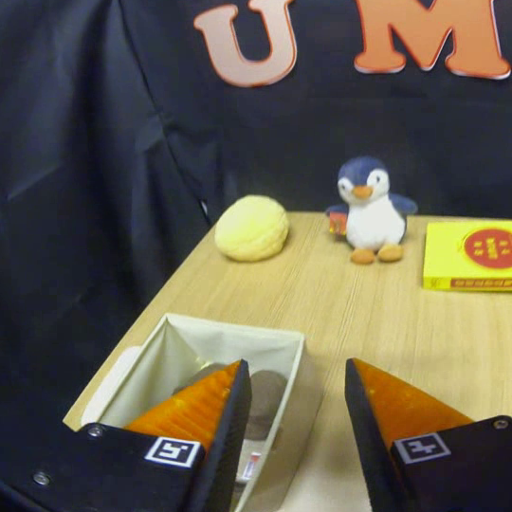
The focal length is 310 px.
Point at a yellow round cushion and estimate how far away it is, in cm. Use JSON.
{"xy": [251, 228], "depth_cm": 64.7}
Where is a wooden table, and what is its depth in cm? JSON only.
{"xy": [484, 359], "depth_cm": 38.0}
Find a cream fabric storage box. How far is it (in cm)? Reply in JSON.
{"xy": [275, 350], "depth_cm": 32.5}
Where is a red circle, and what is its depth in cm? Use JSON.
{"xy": [490, 256], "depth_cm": 49.3}
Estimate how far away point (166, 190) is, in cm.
107.4
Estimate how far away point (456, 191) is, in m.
0.734
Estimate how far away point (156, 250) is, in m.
1.113
